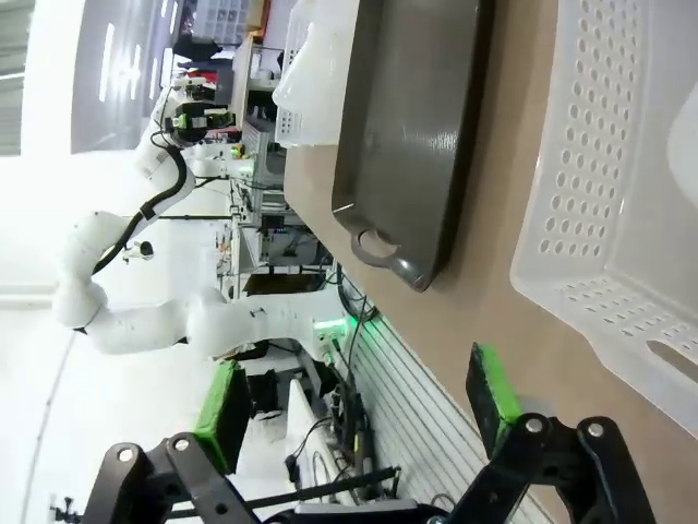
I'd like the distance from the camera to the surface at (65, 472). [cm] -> 213.8 cm.
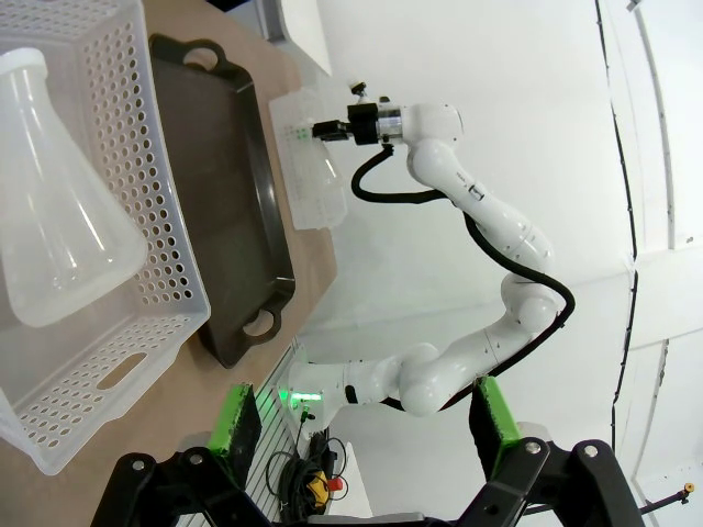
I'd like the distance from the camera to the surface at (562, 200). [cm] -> 157.2 cm.
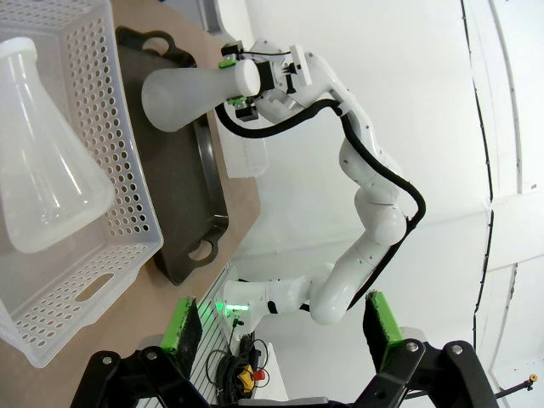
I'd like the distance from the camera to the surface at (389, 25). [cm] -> 139.3 cm.
